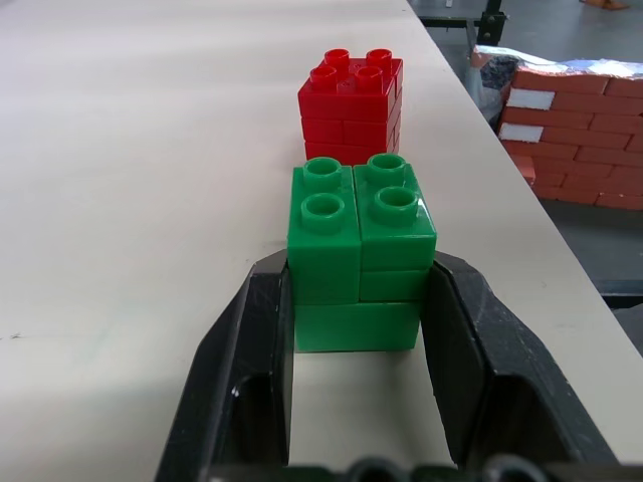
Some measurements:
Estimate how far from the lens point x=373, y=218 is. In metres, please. About 0.09 metres.
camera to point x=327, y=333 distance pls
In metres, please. About 0.10 metres.
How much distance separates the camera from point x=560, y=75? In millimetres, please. About 1034 millimetres.
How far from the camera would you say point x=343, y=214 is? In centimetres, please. About 9 centimetres.
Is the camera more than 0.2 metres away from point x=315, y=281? Nope.
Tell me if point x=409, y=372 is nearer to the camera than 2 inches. Nope.
